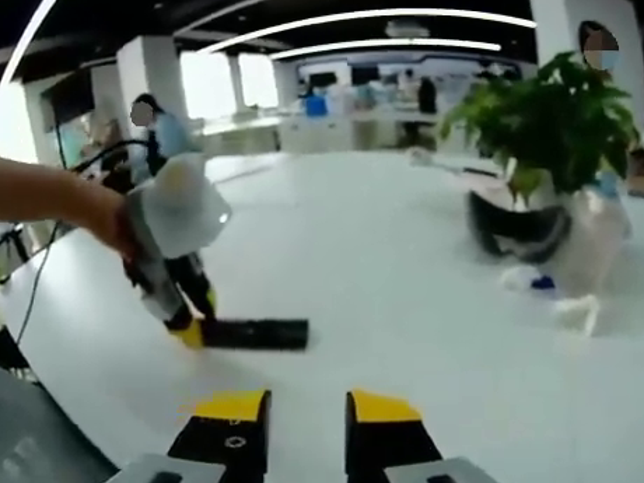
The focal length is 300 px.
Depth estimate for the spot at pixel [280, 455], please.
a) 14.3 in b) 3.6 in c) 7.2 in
c
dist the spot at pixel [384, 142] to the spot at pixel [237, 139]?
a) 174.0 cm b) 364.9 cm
a
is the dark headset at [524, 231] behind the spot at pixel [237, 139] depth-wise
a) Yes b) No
b
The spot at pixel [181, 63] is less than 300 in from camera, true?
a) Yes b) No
a
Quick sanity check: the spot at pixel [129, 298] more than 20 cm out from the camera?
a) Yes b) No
a
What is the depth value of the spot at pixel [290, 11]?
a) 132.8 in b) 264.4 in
a
